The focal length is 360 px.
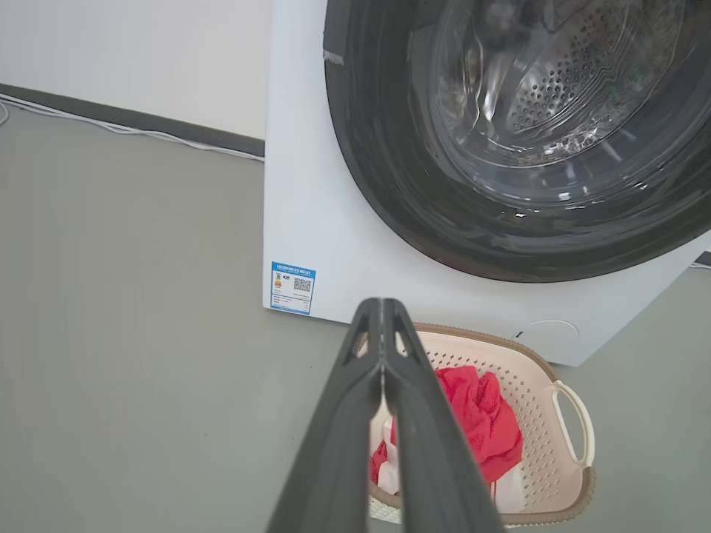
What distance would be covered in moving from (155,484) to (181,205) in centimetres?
55.6

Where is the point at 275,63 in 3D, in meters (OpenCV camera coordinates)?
(-0.079, -0.201, 0.356)

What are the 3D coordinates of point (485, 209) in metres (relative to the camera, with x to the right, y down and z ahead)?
(0.158, -0.069, 0.430)

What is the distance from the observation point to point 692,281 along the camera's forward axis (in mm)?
928

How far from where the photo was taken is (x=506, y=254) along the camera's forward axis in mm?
447

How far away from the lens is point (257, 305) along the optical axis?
0.662 metres

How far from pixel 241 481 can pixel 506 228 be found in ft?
1.504

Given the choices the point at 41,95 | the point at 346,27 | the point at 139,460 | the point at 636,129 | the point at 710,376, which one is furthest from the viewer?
the point at 41,95

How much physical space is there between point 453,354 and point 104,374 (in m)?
0.503

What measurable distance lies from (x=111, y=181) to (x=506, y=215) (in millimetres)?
851

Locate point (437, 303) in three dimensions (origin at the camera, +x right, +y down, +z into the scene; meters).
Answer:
(0.131, 0.060, 0.577)

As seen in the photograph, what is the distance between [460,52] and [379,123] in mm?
111

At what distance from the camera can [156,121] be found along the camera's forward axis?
100.3 centimetres

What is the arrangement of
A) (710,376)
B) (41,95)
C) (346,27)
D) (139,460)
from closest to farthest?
(346,27)
(139,460)
(710,376)
(41,95)

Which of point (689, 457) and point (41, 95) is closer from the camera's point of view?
point (689, 457)

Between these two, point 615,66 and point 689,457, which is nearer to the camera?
point 615,66

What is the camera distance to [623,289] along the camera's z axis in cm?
50.9

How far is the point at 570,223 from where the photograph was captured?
1.377 ft

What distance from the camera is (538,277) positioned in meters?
0.459

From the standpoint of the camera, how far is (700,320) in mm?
827

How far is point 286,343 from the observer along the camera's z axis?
0.620m

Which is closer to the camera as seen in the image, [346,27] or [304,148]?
[346,27]

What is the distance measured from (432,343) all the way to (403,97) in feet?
1.071
